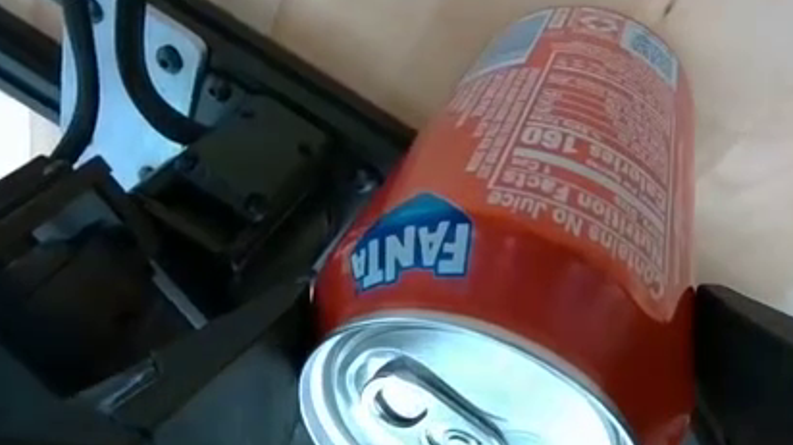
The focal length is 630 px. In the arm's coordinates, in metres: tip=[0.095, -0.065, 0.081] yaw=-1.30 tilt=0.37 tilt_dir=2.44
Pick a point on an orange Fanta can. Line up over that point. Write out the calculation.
Orange Fanta can: at (543, 295)
Going straight down, the gripper lands at: (481, 313)
Offset right in the picture ≈ 0.012 m
Offset up in the picture ≈ 0.020 m
Picture right, in the arm's axes = (cos(yaw), sin(yaw)) = (cos(-1.30), sin(-1.30)) = (0.267, -0.964)
Picture up, in the arm's axes = (-sin(yaw), cos(yaw)) = (0.964, 0.267)
Move = offset right * picture right + offset up * picture up = 0.012 * (0.267, -0.964) + 0.020 * (0.964, 0.267) = (0.022, -0.006) m
Target = tip + move = (0.095, -0.065) + (0.022, -0.006) = (0.117, -0.071) m
Length of the move = sqrt(0.022^2 + (-0.006)^2) = 0.023 m
Lined up to begin with (within 0.02 m)? 0.023 >= 0.02, so no
